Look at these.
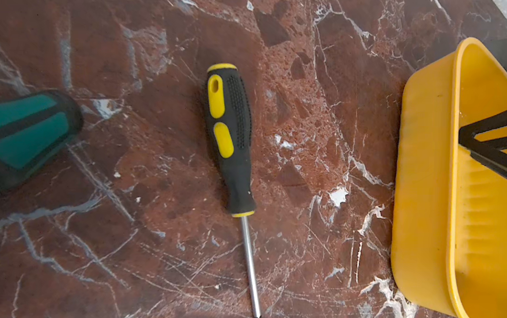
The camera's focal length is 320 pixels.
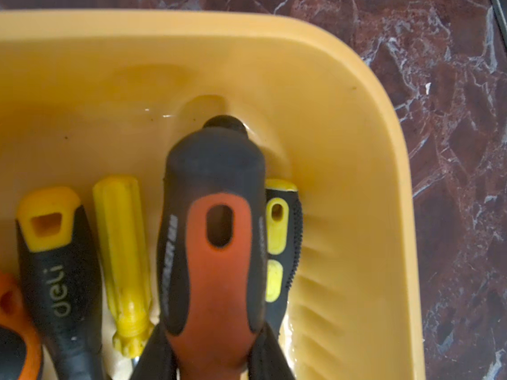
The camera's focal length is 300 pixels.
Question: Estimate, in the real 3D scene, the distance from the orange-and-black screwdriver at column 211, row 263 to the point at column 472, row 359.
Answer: 27.2 cm.

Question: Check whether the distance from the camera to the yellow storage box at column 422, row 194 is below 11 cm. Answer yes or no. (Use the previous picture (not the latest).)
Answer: No.

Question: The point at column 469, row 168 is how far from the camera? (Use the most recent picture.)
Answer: 23.9 cm.

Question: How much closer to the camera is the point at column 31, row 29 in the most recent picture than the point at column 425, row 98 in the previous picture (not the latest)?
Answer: 22.6 cm.

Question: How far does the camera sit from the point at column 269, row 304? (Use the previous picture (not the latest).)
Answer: 20.8 cm.

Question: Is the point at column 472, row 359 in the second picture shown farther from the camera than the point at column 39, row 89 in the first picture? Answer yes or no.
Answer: Yes.

